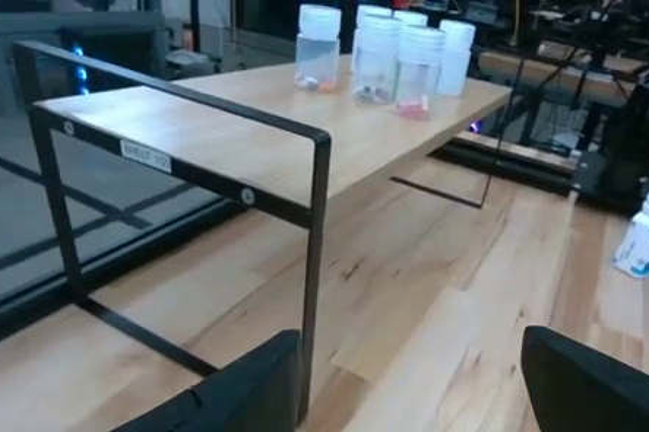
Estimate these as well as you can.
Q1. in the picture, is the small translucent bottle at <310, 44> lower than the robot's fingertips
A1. nope

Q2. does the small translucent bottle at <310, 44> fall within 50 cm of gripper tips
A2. yep

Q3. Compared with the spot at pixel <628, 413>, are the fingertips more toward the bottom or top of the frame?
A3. top

